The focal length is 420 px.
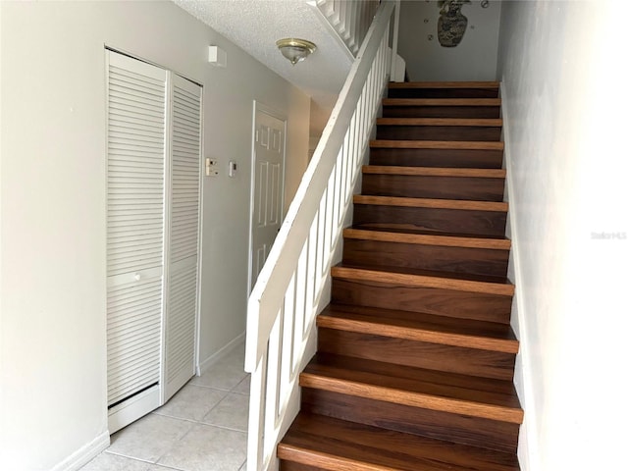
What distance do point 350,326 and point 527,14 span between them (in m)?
1.91

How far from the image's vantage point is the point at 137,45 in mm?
2053

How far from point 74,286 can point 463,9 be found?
4.56m

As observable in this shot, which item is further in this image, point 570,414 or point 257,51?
point 257,51

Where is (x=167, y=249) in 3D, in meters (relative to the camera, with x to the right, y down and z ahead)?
(-0.82, 0.08, 2.38)

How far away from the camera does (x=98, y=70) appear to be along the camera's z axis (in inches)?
72.3

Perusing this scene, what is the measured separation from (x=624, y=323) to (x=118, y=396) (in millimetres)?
2180

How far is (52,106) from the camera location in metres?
1.63

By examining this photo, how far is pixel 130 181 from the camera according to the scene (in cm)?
207

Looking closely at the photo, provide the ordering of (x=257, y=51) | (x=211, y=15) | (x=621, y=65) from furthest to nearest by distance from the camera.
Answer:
(x=257, y=51)
(x=211, y=15)
(x=621, y=65)

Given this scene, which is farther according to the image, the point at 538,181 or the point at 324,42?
the point at 324,42

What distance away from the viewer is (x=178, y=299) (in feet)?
8.41

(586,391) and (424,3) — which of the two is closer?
(586,391)

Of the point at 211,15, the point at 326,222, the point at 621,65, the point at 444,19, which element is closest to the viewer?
the point at 621,65

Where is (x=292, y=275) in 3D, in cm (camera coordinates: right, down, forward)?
(-8, 15, 156)

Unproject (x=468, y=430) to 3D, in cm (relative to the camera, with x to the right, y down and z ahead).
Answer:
(57, 72, 156)

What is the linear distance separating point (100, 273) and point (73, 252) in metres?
0.19

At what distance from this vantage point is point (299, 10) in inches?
87.0

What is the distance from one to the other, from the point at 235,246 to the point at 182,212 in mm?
798

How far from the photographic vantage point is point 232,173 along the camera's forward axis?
3.07m

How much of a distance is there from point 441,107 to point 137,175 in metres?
2.13

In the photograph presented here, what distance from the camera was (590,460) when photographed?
0.88 m

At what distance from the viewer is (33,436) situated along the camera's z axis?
1.67 metres
